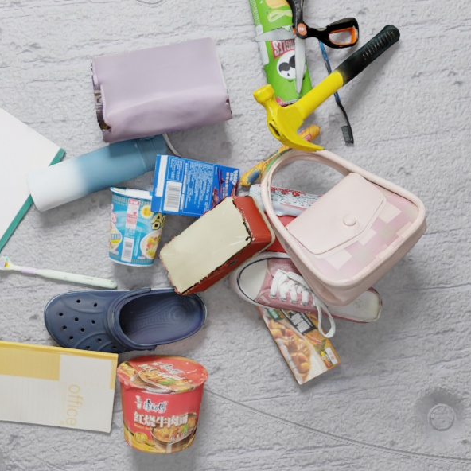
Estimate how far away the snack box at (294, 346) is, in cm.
115.7
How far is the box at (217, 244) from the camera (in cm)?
108.4
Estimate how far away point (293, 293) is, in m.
1.057
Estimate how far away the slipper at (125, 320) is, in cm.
111.8
